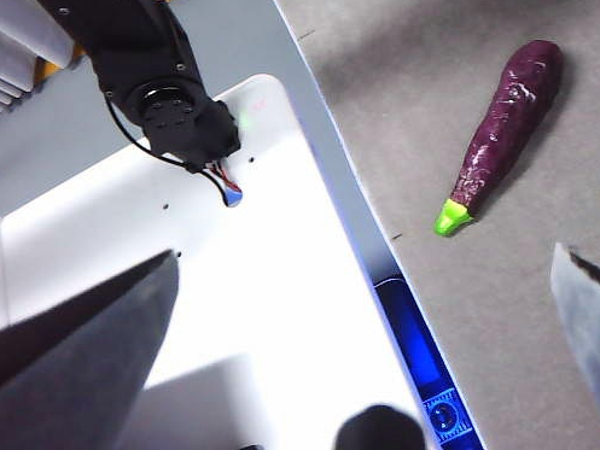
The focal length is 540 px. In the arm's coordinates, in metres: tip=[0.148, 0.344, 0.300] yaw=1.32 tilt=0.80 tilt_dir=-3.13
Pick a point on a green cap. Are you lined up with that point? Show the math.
Green cap: pixel (453, 215)
Spot straight below the gripper: (469, 346)
Gap right in the picture ≈ -0.005 m
Gap up in the picture ≈ 0.091 m
Picture right, in the arm's axes = (cos(yaw), sin(yaw)) = (cos(1.32), sin(1.32)) = (0.248, 0.969)
Picture up, in the arm's axes = (-sin(yaw), cos(yaw)) = (-0.969, 0.248)
Move = gap right × picture right + gap up × picture up = -0.005 × (0.248, 0.969) + 0.091 × (-0.969, 0.248) = (-0.089, 0.018) m
New position = tip + move = (0.148, 0.344) + (-0.089, 0.018) = (0.059, 0.362) m
Length of the move = √((-0.089)² + 0.018²) = 0.091 m
Lined up (within 0.02 m)? 0.091 ≥ 0.02, so no
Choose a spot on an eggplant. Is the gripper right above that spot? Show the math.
Eggplant: pixel (530, 76)
Spot straight below the gripper: (469, 346)
Gap right in the picture ≈ 0.059 m
Gap up in the picture ≈ 0.188 m
Picture right, in the arm's axes = (cos(yaw), sin(yaw)) = (cos(1.32), sin(1.32)) = (0.248, 0.969)
Picture up, in the arm's axes = (-sin(yaw), cos(yaw)) = (-0.969, 0.248)
Move = gap right × picture right + gap up × picture up = 0.059 × (0.248, 0.969) + 0.188 × (-0.969, 0.248) = (-0.168, 0.104) m
New position = tip + move = (0.148, 0.344) + (-0.168, 0.104) = (-0.020, 0.448) m
Length of the move = √((-0.168)² + 0.104²) = 0.198 m
Lined up (within 0.02 m)? 0.198 ≥ 0.02, so no
